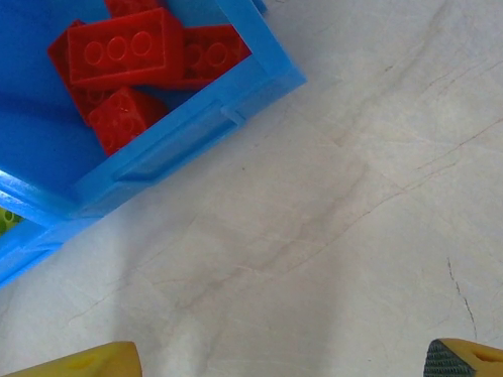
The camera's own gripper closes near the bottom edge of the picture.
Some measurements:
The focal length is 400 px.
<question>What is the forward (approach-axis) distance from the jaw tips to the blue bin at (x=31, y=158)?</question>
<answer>about 5.1in</answer>
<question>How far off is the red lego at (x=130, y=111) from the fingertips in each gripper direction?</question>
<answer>left by 3.4in, then up by 1.0in, then forward by 6.2in</answer>
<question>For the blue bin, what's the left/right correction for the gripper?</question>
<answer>left by 5.1in</answer>
